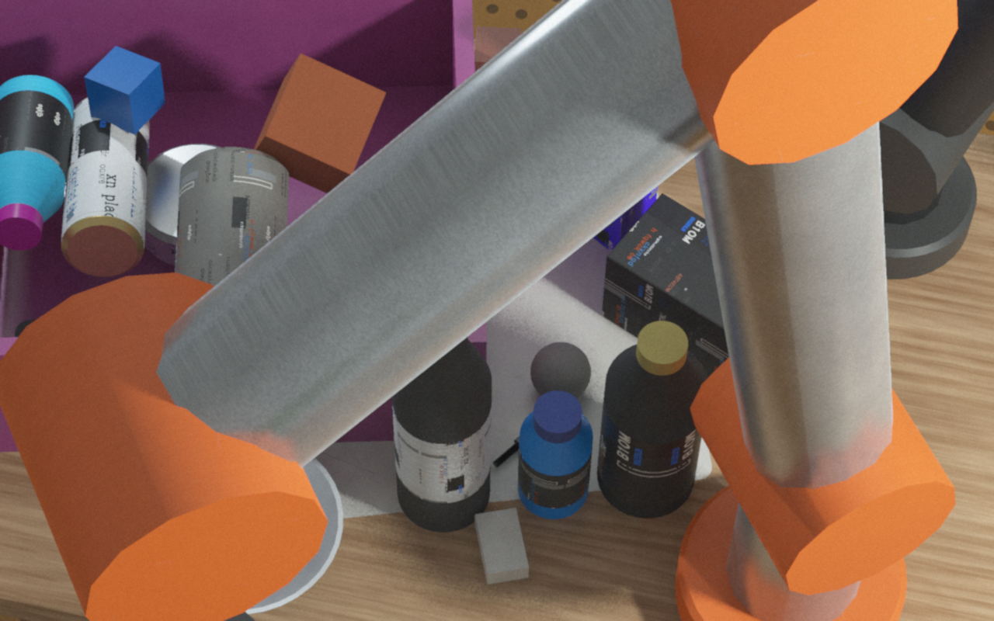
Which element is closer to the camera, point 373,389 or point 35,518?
point 373,389

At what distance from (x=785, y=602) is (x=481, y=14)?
56.97 inches

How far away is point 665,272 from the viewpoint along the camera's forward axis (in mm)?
1598

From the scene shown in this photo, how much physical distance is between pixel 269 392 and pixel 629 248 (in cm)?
63.0

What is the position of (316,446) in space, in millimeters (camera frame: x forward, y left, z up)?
(1036, 76, -57)

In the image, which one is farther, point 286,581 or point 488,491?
point 488,491

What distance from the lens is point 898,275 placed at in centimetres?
167.7

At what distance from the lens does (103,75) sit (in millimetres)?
1631

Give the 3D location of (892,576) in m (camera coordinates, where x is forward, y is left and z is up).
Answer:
(1.526, -0.244, -0.164)

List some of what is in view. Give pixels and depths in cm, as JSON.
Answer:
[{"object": "can", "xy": [104, 196], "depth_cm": 159.7}]

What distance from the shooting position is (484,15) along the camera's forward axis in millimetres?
2817

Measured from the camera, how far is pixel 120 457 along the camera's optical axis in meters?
1.007

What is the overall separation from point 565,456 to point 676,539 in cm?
10.7

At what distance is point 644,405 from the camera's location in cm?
148.2

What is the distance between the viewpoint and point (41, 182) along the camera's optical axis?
62.85 inches

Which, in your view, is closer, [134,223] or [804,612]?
[804,612]

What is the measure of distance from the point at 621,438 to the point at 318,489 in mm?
202

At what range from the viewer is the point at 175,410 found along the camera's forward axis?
101.5 cm
